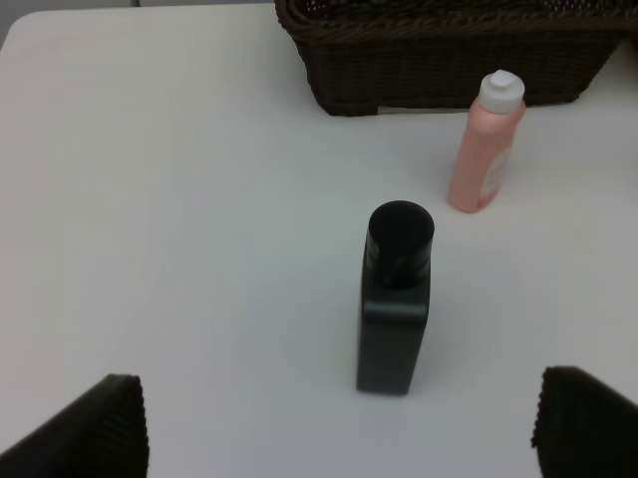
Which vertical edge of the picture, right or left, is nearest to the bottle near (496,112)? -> right
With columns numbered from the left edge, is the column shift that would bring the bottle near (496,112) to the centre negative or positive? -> negative
